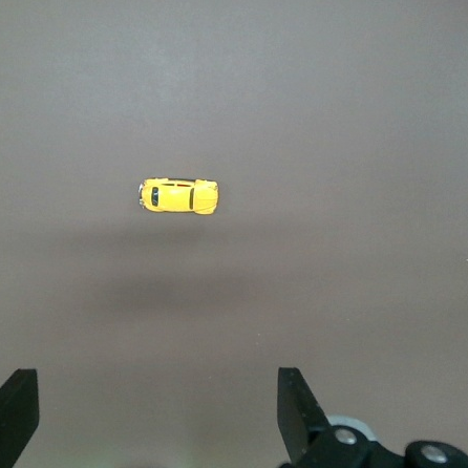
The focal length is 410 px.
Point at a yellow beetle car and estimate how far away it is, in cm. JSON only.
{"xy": [162, 194], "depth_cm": 55.2}
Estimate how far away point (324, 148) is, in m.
0.577
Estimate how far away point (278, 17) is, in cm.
53.9
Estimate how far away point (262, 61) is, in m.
0.550
